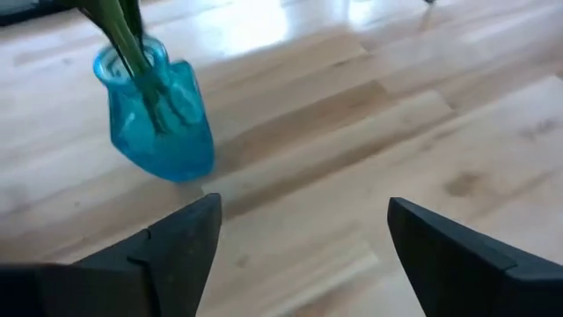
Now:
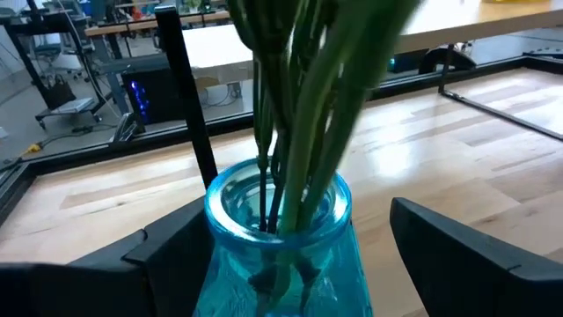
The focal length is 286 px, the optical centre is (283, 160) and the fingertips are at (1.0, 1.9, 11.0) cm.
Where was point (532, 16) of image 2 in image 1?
out of view
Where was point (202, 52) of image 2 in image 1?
out of view
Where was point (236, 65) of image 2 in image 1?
out of view
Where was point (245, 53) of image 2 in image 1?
out of view
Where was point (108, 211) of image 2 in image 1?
[60, 68]
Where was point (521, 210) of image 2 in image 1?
[365, 55]
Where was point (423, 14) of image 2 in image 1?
out of view
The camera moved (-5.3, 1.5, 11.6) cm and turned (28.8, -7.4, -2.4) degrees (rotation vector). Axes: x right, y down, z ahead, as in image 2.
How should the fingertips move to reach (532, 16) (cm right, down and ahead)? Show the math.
Match in image 1: out of view, so can't triangulate
Depth: about 21.6 cm
Right of the camera: about 19.1 cm
Down from the camera: about -11.1 cm
Offset = (right, down, depth) - fingertips = (19.1, -11.1, 21.6) - (1.0, 1.9, 11.0) = (18.1, -13.0, 10.6) cm
Between the fingers? no
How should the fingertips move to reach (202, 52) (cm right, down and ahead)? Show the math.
Match in image 1: out of view, so can't triangulate
Depth: about 20.1 cm
Right of the camera = (x - centre x) * depth / focal length = (202 - 283) * 20.1 / 286 = -5.7 cm
Down from the camera = (y - centre y) * depth / focal length = (52 - 160) * 20.1 / 286 = -7.6 cm
Offset = (right, down, depth) - fingertips = (-5.7, -7.6, 20.1) - (1.0, 1.9, 11.0) = (-6.7, -9.5, 9.1) cm
Between the fingers? no
